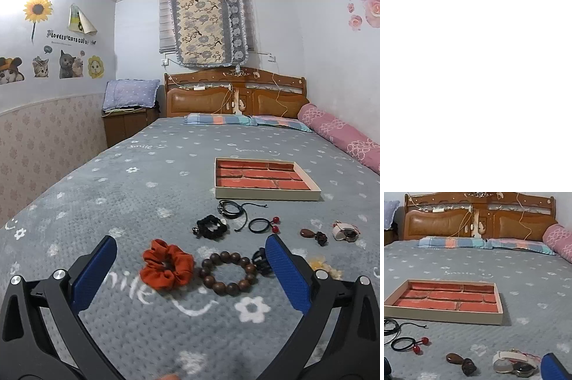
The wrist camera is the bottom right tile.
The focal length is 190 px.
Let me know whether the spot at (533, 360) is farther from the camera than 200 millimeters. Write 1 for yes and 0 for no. 1
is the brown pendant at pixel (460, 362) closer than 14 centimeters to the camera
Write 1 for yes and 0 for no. 0
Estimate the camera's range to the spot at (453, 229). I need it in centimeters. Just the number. 203.1
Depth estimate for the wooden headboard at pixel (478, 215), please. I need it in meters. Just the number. 2.053
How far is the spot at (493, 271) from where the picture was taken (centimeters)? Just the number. 100.3
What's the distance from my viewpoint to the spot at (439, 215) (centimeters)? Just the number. 204.3
